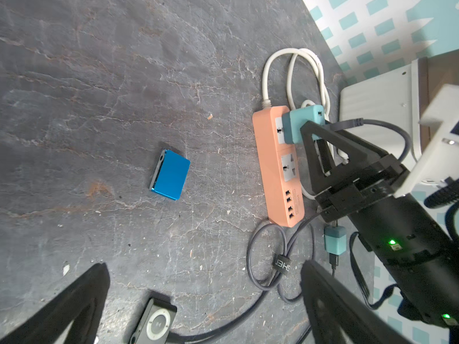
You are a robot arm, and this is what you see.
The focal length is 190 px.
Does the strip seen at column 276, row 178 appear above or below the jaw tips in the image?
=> above
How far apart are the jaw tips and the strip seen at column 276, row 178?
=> 19.5 cm
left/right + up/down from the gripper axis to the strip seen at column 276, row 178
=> right: 10.0 cm; down: 4.2 cm
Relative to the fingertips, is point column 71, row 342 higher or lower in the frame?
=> lower
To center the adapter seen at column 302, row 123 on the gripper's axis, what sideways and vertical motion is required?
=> right: 12.7 cm; up: 2.3 cm
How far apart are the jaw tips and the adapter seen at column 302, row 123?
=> 22.1 cm
